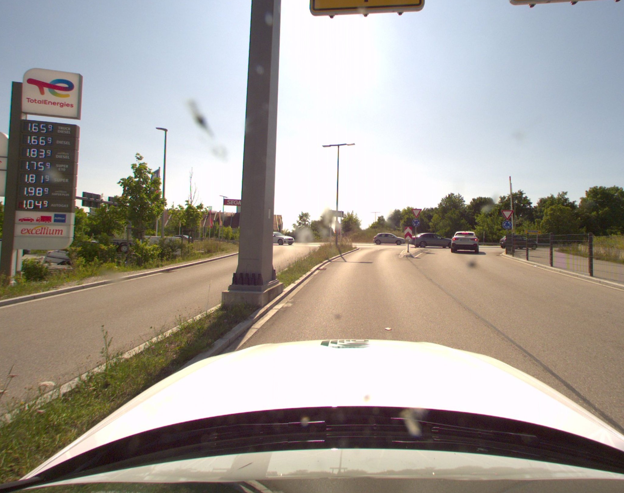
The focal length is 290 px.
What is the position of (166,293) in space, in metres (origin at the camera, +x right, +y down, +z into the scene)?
(-3.37, 1.08, 7.39)

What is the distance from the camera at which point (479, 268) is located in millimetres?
11088

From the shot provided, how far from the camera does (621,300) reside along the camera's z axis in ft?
18.5

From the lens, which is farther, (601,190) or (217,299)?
(601,190)

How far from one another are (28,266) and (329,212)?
16.9 m

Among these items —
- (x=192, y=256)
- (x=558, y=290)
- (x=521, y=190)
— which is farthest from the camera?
(x=521, y=190)

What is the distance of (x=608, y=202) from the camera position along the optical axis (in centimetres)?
5727

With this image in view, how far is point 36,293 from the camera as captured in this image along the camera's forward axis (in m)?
7.29

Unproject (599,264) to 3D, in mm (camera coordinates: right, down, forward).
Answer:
(13612, 851, 12635)

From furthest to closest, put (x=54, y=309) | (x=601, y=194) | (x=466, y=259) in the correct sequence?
1. (x=601, y=194)
2. (x=466, y=259)
3. (x=54, y=309)

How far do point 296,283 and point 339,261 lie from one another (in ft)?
20.4

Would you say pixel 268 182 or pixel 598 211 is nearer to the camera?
pixel 268 182

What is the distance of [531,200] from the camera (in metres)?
67.4

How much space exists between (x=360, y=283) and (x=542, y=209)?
7717 cm

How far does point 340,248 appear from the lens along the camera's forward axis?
1910 centimetres

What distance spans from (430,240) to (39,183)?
2657 cm

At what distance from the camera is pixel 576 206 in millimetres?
58998

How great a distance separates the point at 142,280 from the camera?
9102 millimetres

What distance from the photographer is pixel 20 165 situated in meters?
9.40

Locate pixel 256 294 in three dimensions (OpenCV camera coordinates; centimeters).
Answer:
(-102, 89, 580)

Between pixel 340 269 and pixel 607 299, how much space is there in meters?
7.51

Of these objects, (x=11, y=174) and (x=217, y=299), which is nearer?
(x=217, y=299)

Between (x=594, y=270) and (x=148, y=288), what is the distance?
14919 millimetres
